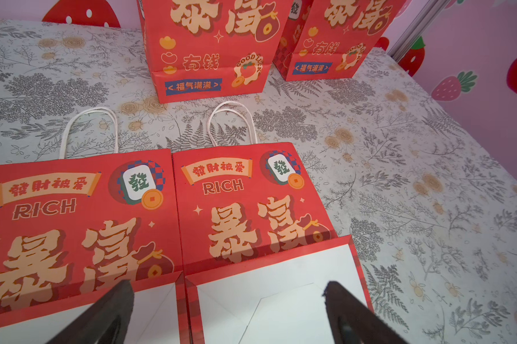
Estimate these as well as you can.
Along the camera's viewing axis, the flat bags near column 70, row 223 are 8.6 inches out.
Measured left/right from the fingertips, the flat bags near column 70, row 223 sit 7.4 inches left.
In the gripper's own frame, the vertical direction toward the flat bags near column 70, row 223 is down.
